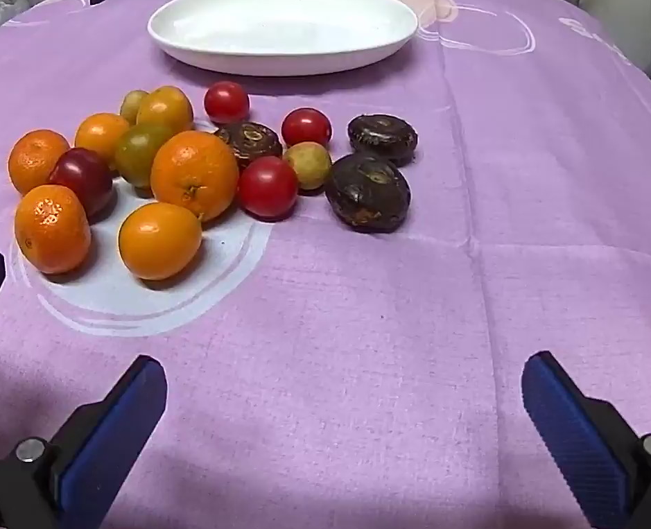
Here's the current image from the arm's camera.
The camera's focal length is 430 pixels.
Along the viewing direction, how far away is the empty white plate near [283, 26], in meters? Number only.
0.384
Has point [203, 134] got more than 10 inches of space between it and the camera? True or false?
False
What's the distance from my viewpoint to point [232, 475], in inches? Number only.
5.4
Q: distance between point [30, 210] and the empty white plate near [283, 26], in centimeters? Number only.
32.2
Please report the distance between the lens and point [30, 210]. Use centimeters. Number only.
16.4
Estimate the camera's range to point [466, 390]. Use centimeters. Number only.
15.7
